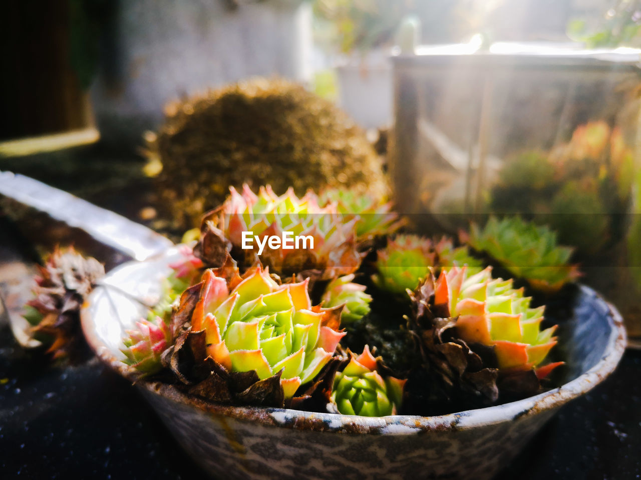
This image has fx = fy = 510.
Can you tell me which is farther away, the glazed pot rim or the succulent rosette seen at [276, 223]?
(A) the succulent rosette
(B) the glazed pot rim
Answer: (A) the succulent rosette
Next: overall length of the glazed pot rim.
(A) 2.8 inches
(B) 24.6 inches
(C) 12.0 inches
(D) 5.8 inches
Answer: (D) 5.8 inches
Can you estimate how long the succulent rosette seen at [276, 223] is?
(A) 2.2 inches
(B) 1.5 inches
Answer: (A) 2.2 inches
